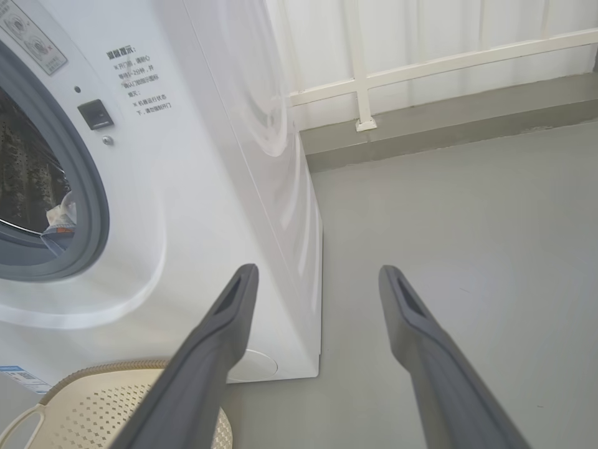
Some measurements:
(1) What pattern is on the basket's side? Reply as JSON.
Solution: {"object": "basket", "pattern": "small holes"}
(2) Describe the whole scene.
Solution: A white front-loading washing machine stands on a smooth grey floor, with a cream laundry basket in front of it. Behind is a white railing on a low grey ledge. Two dark grey gripper fingers reach in from the bottom of the view.
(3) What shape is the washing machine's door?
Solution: The washing machine's door is round.
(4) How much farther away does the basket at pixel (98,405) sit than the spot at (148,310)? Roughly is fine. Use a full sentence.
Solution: Relative to the camera, the basket at pixel (98,405) is deeper than the spot at (148,310) by 0.10 m.
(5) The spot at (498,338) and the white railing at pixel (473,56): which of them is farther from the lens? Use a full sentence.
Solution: In terms of distance to the camera, between the spot at (498,338) and the white railing at pixel (473,56) the larger belongs to the white railing at pixel (473,56).
